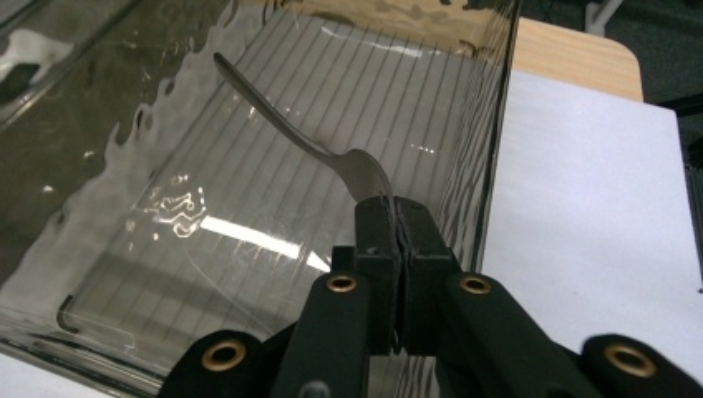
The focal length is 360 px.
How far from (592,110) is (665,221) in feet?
0.267

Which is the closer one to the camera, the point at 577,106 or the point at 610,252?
the point at 610,252

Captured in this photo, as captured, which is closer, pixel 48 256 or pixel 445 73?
pixel 48 256

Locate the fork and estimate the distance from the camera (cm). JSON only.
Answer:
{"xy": [282, 125], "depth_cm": 21.1}

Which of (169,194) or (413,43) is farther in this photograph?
(413,43)

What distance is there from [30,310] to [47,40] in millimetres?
114

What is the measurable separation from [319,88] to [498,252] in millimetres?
143

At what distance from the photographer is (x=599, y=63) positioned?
0.935 feet

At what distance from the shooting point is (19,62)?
0.135 meters

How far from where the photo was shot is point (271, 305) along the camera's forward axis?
163 mm

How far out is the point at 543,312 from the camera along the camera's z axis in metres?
0.170

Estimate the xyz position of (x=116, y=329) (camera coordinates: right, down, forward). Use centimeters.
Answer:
(-10.2, 5.6, 15.5)

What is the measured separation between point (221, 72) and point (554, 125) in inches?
8.32

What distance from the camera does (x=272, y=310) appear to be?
0.532 feet

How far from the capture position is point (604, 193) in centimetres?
20.4

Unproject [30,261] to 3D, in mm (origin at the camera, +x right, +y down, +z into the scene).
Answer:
(-140, 27, 156)

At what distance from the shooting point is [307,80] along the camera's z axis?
23.1 cm

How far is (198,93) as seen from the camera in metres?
0.207
